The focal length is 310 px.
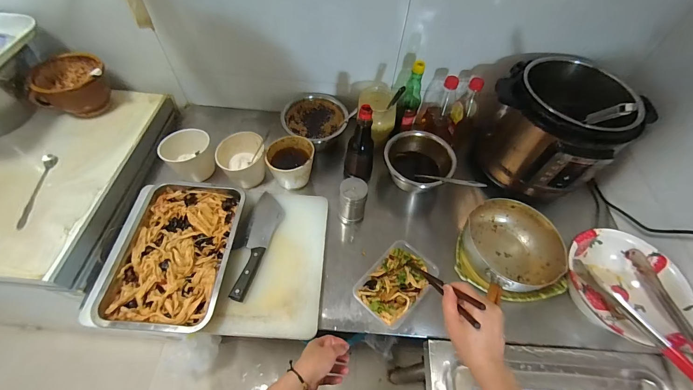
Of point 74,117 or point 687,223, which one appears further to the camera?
point 74,117

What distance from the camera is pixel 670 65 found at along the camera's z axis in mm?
648

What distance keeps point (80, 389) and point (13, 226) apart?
89.4 centimetres

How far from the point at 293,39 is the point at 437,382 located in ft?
2.815

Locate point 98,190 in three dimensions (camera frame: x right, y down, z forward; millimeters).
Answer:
(-533, -10, 662)

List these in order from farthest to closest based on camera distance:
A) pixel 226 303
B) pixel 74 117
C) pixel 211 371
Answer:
pixel 211 371 → pixel 74 117 → pixel 226 303

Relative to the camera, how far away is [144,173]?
2.514 feet

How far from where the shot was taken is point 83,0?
2.331 feet

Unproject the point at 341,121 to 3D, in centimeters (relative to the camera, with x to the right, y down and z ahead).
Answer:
(-1.4, -19.4, 81.3)

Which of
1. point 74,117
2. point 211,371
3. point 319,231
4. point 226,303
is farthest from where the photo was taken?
point 211,371

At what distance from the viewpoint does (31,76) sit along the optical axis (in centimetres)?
71.9

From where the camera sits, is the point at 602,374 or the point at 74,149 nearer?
the point at 602,374

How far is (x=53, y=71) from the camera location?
0.745m

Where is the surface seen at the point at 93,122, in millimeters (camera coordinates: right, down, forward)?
(-634, -181, 772)

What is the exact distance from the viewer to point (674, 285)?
594mm

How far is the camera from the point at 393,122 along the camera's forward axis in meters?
0.777

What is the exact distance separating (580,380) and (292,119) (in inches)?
32.46

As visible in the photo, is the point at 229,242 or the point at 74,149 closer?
the point at 229,242

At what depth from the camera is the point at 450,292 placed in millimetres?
436

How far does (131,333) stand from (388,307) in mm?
1092

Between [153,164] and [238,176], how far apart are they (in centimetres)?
25.7

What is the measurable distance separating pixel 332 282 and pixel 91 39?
0.866 metres

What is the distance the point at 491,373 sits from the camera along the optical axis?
1.198ft
